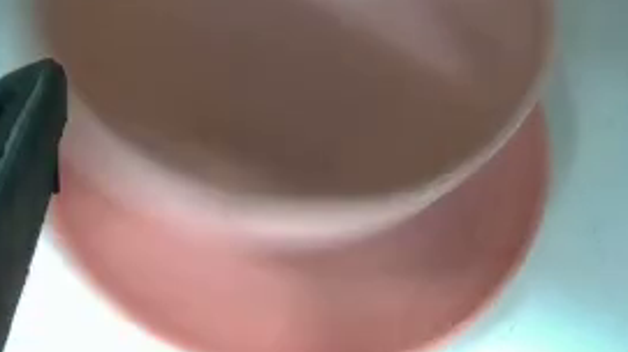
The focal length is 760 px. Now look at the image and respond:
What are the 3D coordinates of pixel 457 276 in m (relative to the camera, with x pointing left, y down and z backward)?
(-0.051, 0.035, -0.271)

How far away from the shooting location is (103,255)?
258mm

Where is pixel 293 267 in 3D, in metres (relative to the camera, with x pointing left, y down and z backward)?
(0.007, 0.031, -0.268)

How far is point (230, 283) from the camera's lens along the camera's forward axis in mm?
261

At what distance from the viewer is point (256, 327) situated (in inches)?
10.02

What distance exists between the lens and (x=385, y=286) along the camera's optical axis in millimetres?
268

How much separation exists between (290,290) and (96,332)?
6.7cm

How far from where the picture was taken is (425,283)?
27.0 cm

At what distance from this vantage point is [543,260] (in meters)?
0.282

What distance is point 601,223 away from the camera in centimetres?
29.0

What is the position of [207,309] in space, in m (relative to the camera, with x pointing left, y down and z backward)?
(0.035, 0.044, -0.255)

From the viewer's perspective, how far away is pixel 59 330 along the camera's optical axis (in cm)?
25.8

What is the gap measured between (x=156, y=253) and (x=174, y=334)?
2.9cm

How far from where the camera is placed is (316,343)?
0.254 m
